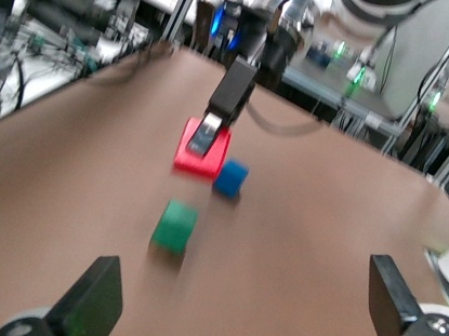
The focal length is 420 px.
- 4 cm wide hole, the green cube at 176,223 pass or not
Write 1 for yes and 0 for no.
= 0
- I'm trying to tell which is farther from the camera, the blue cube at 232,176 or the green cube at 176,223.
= blue cube
